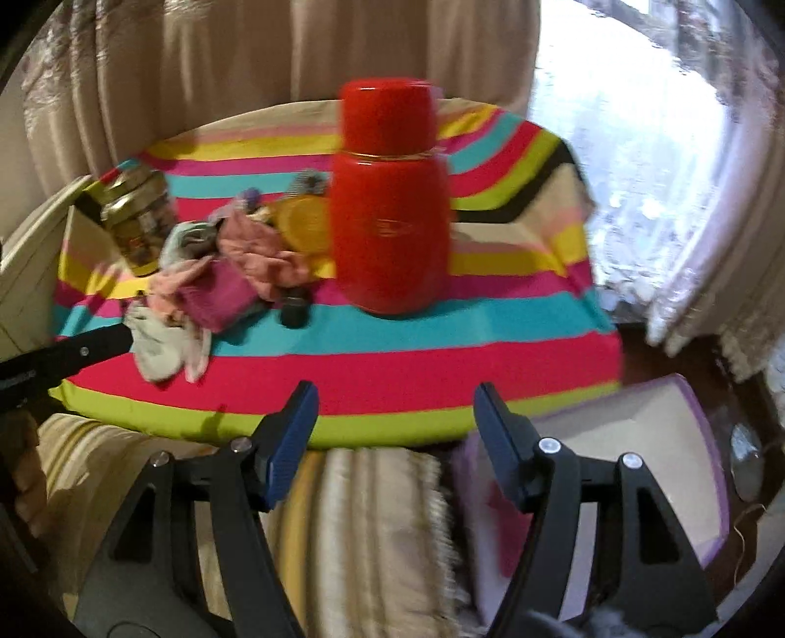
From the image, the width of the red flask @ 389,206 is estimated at 109 millimetres.
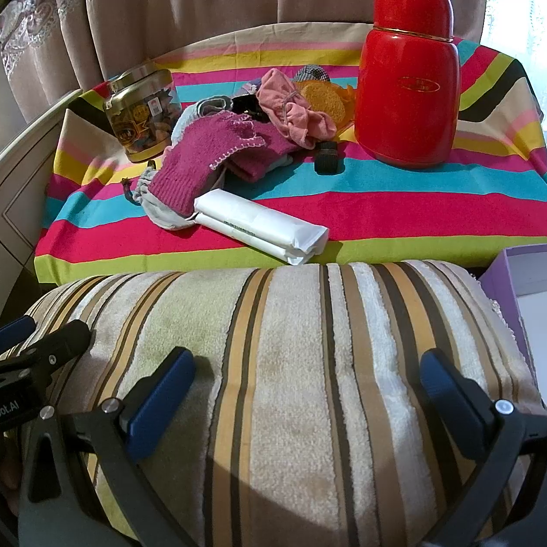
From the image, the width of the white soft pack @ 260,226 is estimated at 37 millimetres.
